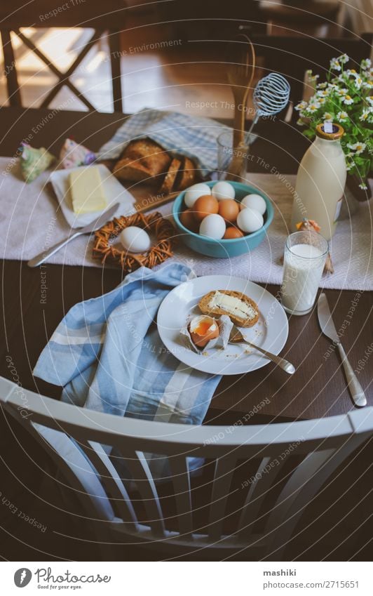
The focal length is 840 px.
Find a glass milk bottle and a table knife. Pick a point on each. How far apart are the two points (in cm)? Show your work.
Glass milk bottle: at (320, 181), depth ≈ 146.0 cm
Table knife: at (336, 340), depth ≈ 133.8 cm
Difference in the image plane ≈ 27.1 cm
Depth difference = 146.0 − 133.8 = 12.2 cm
Straight-line distance = √(difference in the image plane² + depth difference²) = √(27.1² + 12.2²) = 29.7 cm
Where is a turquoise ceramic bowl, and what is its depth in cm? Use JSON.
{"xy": [228, 243], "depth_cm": 146.1}
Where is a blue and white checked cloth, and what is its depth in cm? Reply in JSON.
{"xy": [126, 355], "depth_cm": 131.8}
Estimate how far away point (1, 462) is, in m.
1.517
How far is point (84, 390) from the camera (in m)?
1.308
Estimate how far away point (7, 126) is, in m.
1.881
